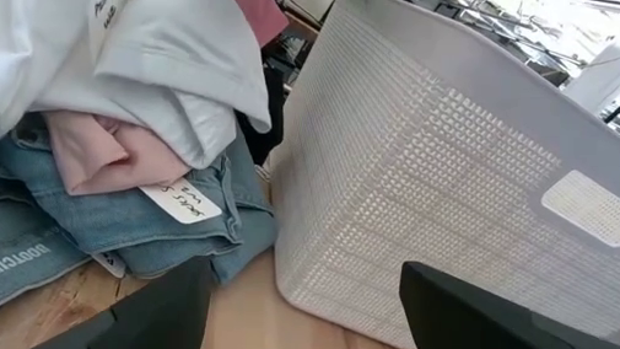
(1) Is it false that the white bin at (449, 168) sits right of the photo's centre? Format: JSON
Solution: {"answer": "no"}
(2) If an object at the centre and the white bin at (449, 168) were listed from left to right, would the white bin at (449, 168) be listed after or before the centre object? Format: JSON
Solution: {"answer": "after"}
